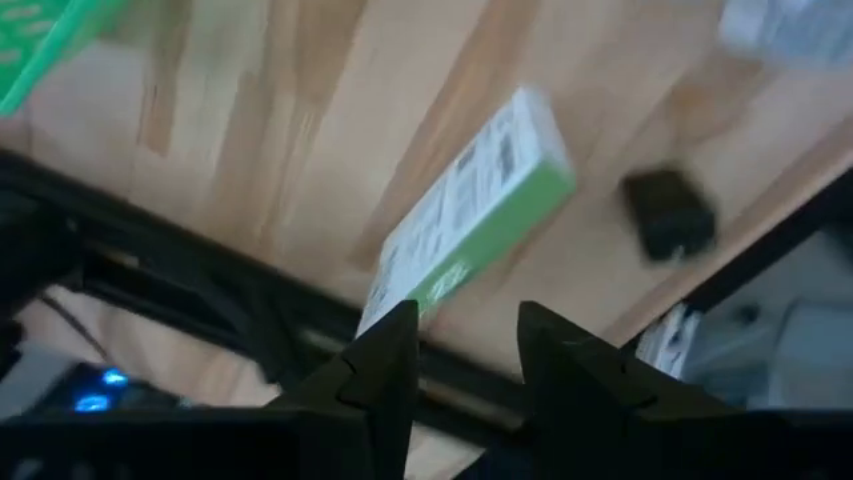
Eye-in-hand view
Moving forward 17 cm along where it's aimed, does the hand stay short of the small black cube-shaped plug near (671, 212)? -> no
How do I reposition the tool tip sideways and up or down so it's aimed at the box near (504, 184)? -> 1.4 cm to the right / 2.6 cm up
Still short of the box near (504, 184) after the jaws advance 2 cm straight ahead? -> yes
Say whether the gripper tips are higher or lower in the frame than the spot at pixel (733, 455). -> higher
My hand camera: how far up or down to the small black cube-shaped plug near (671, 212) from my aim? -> 0.6 cm up
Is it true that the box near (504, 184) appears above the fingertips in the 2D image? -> yes
